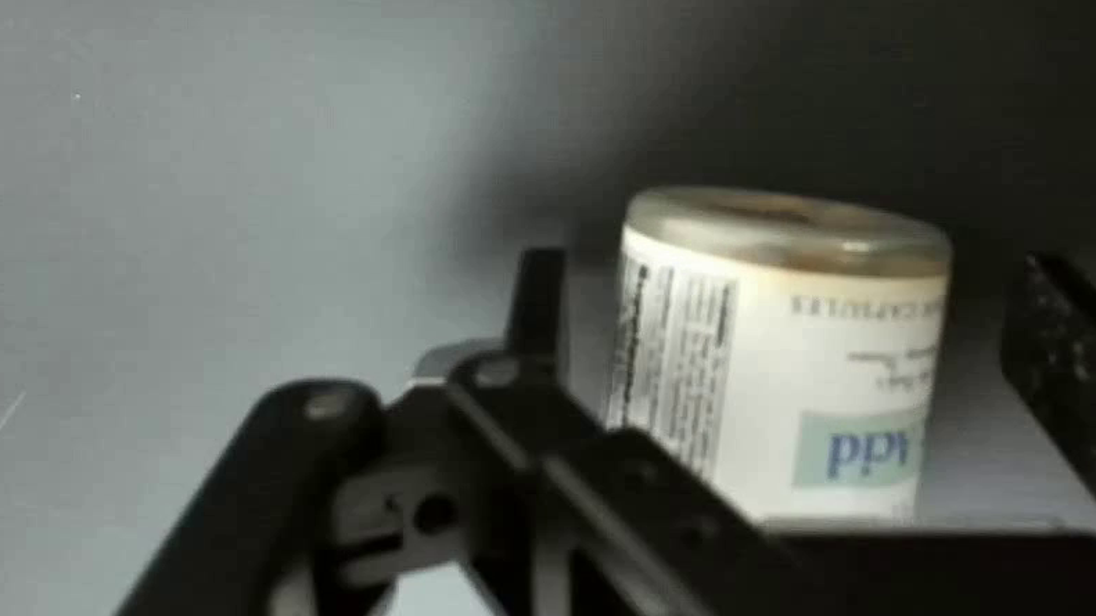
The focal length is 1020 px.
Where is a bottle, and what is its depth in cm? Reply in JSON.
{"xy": [784, 377], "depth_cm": 13.5}
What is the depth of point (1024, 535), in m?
0.10
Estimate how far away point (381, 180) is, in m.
0.19
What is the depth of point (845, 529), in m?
0.10
